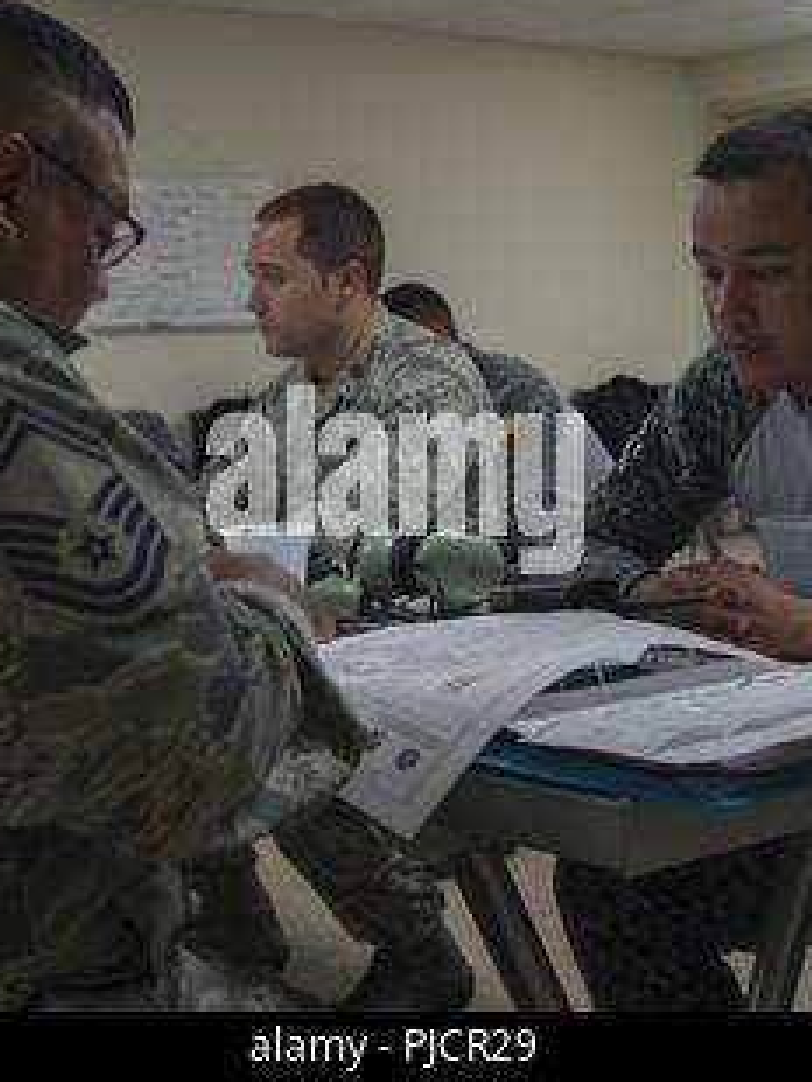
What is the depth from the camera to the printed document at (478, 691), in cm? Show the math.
Edge pixels: (340, 797), (679, 629)
Physical size parallel to the image plane ≈ 25.7 cm
Size in the image = sqrt((679 - 340)^2 + (797 - 629)^2) = 378 px
Focal length ≈ 1700 px
Distance from the camera = focal length * physical size / size in the image = 1700 * 25.7 / 378 = 115.6 cm
